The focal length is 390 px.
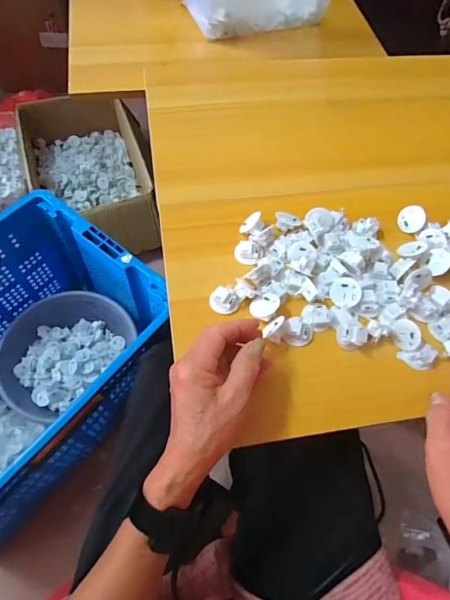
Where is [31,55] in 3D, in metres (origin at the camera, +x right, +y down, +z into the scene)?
(-0.646, -0.815, 1.299)

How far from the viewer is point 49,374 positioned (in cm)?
86.5

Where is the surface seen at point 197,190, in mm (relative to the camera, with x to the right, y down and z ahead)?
(-45, -175, 626)

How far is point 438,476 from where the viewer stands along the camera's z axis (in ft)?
1.02

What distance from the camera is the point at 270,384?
38.0 cm

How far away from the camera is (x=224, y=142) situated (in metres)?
0.63

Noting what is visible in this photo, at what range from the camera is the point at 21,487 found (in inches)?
25.53

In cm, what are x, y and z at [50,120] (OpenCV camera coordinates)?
(-54.2, -55.8, 120.9)

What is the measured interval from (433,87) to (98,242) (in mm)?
639

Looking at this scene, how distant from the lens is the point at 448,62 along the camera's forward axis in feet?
2.17

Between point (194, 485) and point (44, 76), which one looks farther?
point (44, 76)

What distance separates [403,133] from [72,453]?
0.83m

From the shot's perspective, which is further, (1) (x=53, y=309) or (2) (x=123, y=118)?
(2) (x=123, y=118)

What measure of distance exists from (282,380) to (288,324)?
59 mm

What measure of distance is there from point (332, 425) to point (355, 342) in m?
0.09

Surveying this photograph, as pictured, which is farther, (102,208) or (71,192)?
(71,192)

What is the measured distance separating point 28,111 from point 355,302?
1149 millimetres

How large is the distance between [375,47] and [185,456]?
0.86 m

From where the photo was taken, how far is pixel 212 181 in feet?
2.10

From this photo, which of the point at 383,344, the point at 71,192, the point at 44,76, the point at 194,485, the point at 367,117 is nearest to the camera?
the point at 194,485

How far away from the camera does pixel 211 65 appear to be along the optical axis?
71.4 centimetres

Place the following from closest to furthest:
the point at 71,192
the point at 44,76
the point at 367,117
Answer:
1. the point at 367,117
2. the point at 71,192
3. the point at 44,76

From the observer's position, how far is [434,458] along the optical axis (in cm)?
31.8
